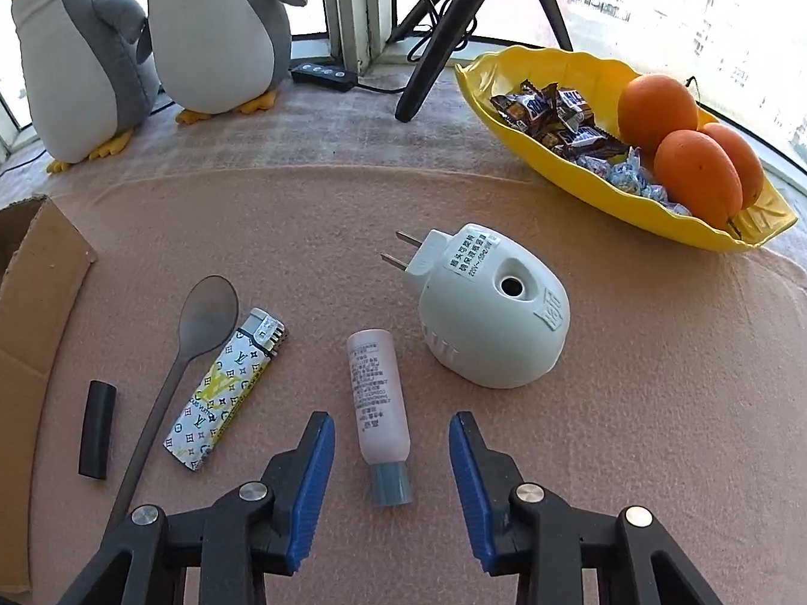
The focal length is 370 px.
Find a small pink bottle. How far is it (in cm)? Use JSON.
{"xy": [380, 405], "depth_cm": 14.0}
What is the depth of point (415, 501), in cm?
14.0
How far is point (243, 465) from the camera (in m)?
0.15
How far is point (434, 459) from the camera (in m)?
0.15
